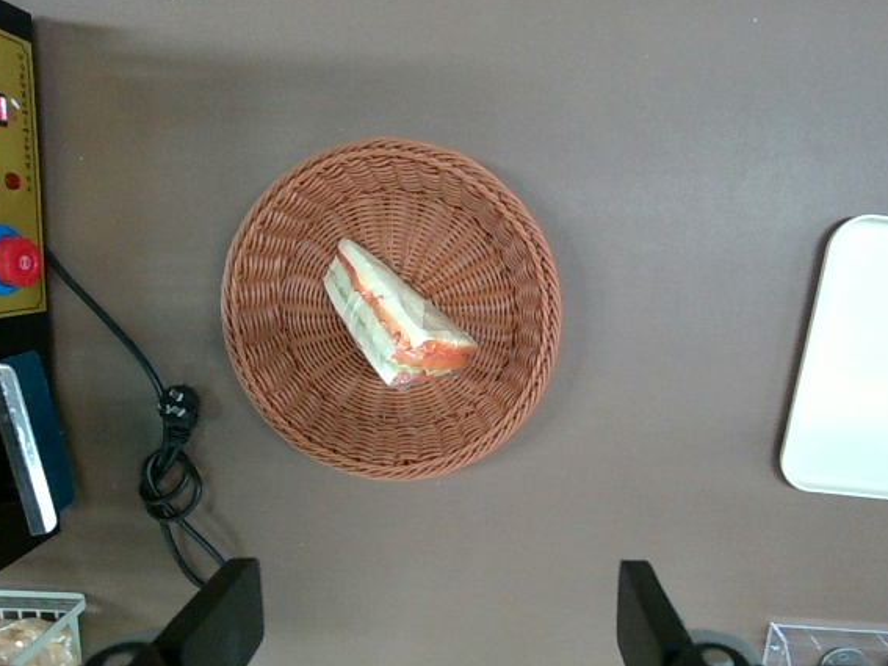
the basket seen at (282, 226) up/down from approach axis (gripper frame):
up: 119 mm
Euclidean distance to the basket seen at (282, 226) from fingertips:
437 mm
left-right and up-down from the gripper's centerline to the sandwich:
left: 58 mm / up: 45 mm
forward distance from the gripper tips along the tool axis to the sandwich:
312 mm
